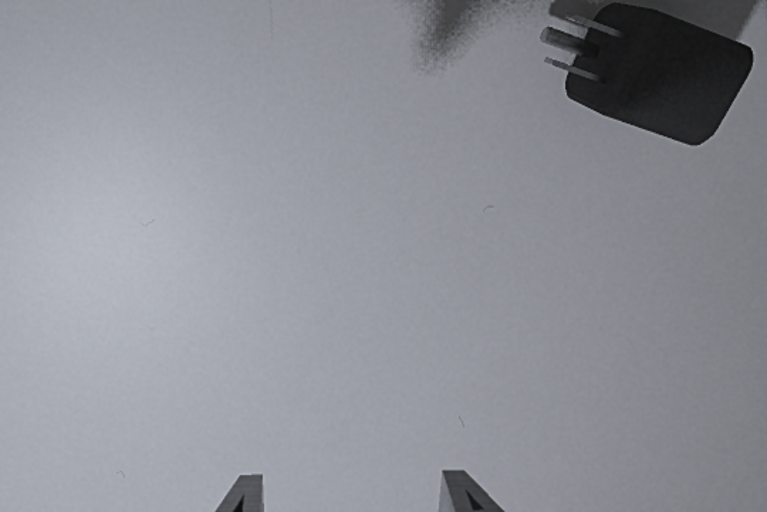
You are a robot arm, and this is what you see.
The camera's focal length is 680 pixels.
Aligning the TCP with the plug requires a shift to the right.
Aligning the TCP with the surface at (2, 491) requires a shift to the left.
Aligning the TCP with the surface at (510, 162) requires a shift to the right.
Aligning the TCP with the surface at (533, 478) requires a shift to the right.
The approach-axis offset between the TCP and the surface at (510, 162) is 12.6cm.
